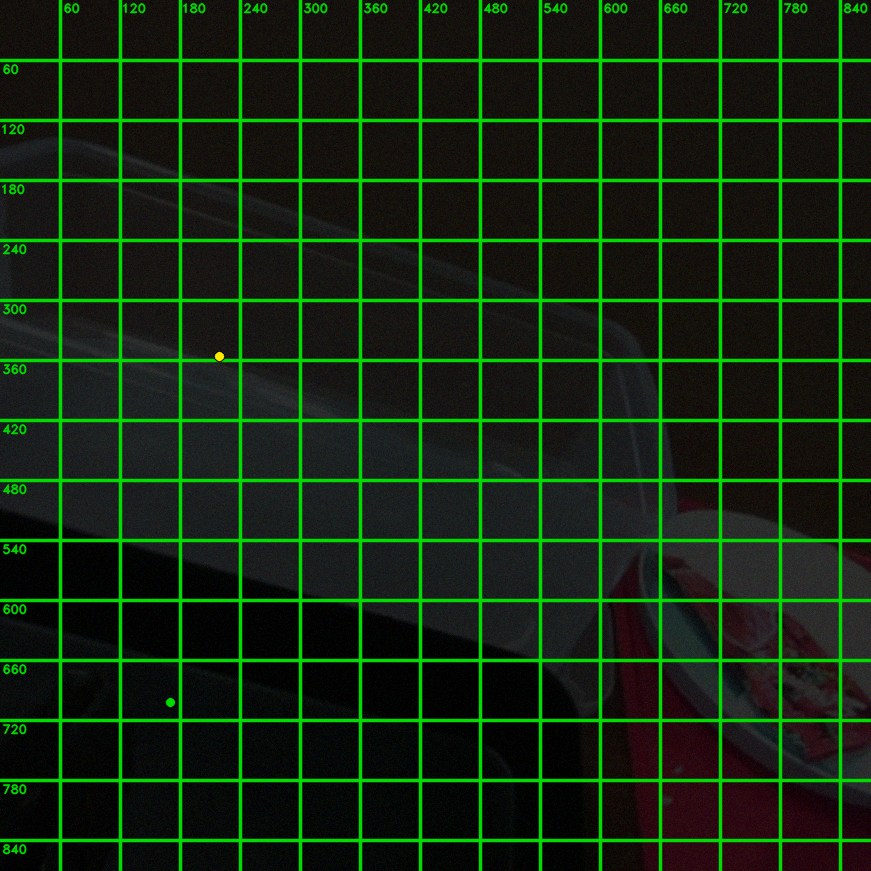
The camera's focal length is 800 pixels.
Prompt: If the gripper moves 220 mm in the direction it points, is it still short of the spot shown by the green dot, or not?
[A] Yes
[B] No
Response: [B] No

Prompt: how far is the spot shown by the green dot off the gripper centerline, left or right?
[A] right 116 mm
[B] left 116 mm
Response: [B] left 116 mm

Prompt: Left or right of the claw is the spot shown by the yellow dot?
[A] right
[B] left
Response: [B] left

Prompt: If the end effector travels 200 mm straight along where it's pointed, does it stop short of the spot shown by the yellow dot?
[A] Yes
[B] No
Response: [A] Yes

